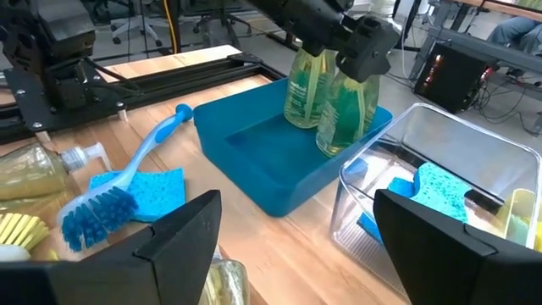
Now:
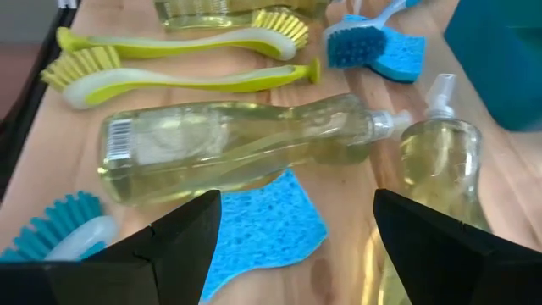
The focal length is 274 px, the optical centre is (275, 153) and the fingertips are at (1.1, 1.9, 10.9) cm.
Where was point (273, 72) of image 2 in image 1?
out of view
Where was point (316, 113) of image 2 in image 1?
out of view
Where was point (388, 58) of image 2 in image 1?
[148, 206]
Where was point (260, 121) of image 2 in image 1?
out of view
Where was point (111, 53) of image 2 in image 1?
out of view
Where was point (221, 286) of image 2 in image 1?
out of view
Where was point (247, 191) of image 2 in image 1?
out of view
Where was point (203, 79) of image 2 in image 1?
out of view
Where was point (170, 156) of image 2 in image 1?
out of view
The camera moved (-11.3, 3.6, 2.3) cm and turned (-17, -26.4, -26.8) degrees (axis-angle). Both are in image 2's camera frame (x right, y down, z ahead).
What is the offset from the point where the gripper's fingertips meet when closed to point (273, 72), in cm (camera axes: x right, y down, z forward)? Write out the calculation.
In image 1: out of view, so can't triangulate
Depth ≈ 27.6 cm
Right of the camera = (x - centre x) × depth / focal length = (273 - 275) × 27.6 / 274 = -0.2 cm
Down from the camera = (y - centre y) × depth / focal length = (72 - 153) × 27.6 / 274 = -8.2 cm
From the fingertips = (right, down, depth) - fingertips = (-0.2, -8.2, 27.6) - (1.1, 1.9, 10.9) = (-1.3, -10.1, 16.7) cm
Between the fingers? no
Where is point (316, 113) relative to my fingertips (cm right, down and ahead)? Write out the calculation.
In image 1: out of view, so can't triangulate
Depth ≈ 21.6 cm
Right of the camera = (x - centre x) × depth / focal length = (316 - 275) × 21.6 / 274 = 3.2 cm
Down from the camera = (y - centre y) × depth / focal length = (113 - 153) × 21.6 / 274 = -3.2 cm
From the fingertips = (right, down, depth) - fingertips = (3.2, -3.2, 21.6) - (1.1, 1.9, 10.9) = (2.1, -5.1, 10.7) cm
Between the fingers? no
